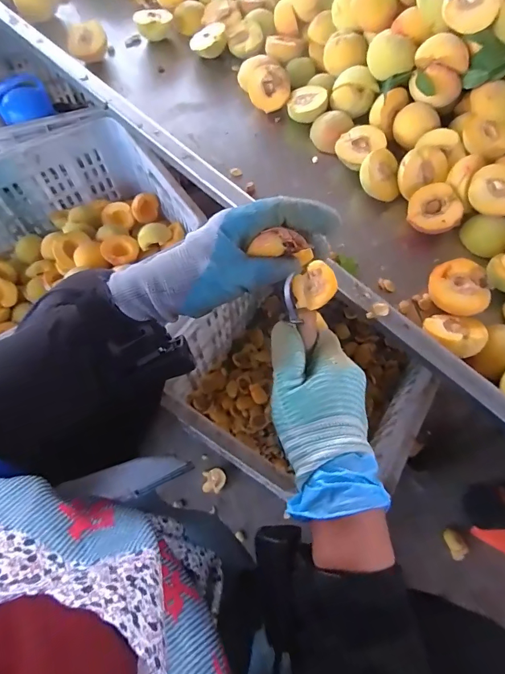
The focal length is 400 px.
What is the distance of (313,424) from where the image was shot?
0.906 feet

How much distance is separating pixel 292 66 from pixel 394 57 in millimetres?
170

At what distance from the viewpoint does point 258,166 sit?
1.666ft

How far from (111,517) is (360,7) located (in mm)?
618

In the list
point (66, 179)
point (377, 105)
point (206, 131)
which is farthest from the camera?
point (66, 179)

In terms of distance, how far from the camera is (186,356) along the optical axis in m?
0.367

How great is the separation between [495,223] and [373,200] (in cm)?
13.8

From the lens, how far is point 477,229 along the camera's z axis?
1.389ft

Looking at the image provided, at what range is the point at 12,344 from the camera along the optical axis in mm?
314

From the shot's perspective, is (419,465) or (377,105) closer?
(377,105)

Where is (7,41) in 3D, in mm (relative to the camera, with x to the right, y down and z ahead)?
(-554, -670, 885)

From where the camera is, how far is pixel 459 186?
42.3cm

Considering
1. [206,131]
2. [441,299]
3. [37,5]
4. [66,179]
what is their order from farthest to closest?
[66,179]
[37,5]
[206,131]
[441,299]

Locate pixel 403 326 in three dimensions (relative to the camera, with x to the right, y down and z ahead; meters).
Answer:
(0.137, -0.010, 0.350)

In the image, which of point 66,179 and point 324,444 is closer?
point 324,444

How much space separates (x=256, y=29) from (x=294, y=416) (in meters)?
0.603

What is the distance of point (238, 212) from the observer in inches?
12.05

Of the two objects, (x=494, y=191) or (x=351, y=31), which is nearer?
(x=494, y=191)

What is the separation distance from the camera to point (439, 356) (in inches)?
13.44

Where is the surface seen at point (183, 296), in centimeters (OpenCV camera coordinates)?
(-5.3, -3.2, 30.4)

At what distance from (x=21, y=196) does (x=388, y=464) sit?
0.796 metres

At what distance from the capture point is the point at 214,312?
0.621 metres

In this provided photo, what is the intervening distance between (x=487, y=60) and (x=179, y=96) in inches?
15.82
